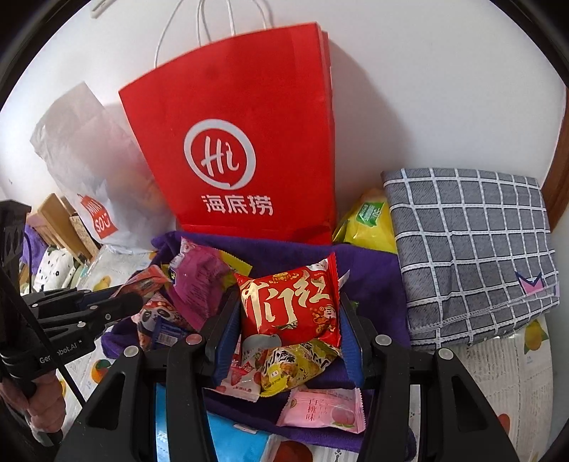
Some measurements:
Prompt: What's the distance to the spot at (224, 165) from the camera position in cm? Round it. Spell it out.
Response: twenty-one centimetres

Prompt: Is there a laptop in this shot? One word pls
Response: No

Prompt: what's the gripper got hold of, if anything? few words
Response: a shiny red-orange packet

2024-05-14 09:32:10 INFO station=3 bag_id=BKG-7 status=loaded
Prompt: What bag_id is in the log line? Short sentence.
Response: The bag_id is BKG-7.

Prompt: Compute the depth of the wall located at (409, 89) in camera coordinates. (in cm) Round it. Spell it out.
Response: twenty centimetres

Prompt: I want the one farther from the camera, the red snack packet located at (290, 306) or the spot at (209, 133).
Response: the spot at (209, 133)

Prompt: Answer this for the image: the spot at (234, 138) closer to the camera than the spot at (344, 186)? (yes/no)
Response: yes

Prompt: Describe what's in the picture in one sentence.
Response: A dark gripper is over a dark blue-purple bag full of colorful packets, with a red shopping bag behind it and a grey quilted item on the right.

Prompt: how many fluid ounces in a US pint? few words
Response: 16 US fluid ounces

